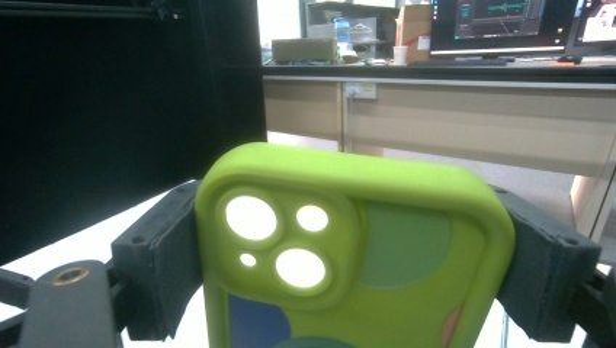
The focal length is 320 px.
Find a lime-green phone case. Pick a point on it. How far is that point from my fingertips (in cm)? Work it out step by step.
Where the fingertips would meet: pixel (333, 193), depth ~ 11.2 cm
Lime-green phone case: pixel (356, 244), depth ~ 7.8 cm
Ahead = object depth - fingertip depth = 7.8 - 11.2 = -3.4 cm
Right of the fingertips ~ 0.3 cm
Down from the fingertips ~ 1.1 cm
Distance = sqrt(ahead**2 + right**2 + down**2) = sqrt((-3.4)**2 + 0.3**2 + 1.1**2) = 3.6 cm
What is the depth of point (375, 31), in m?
4.594
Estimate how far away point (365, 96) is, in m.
1.657
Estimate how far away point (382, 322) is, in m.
0.085
